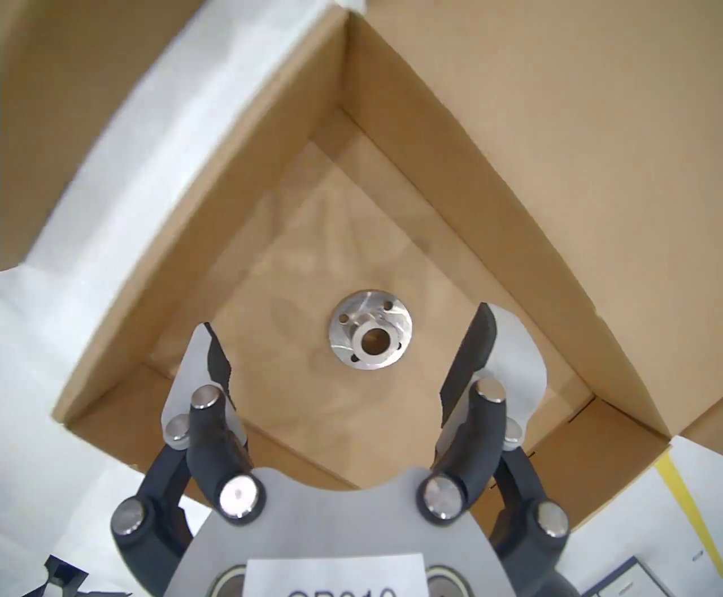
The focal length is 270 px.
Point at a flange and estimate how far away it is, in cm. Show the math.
Position in the image: (370, 326)
Edges: (329, 329), (412, 329)
Size in the image = 412 − 329 = 83 px
Physical size ≈ 5.8 cm
Depth = focal length × physical size ÷ size in the image = 270 × 5.8 ÷ 83 = 18.9 cm
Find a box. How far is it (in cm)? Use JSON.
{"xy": [355, 174], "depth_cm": 17.0}
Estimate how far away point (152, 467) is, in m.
0.08
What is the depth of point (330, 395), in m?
0.21
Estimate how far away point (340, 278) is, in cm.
18.7
